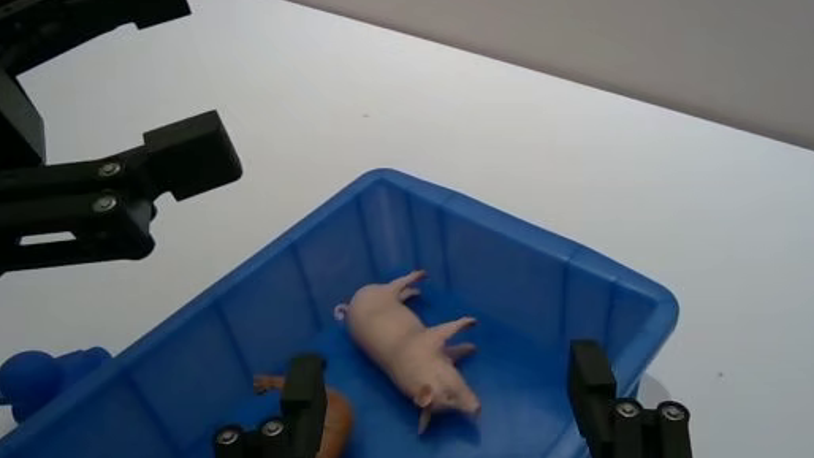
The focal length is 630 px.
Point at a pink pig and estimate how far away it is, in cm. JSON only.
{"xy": [407, 349], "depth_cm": 30.2}
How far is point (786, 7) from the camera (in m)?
0.41
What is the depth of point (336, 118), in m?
0.54
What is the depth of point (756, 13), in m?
0.42
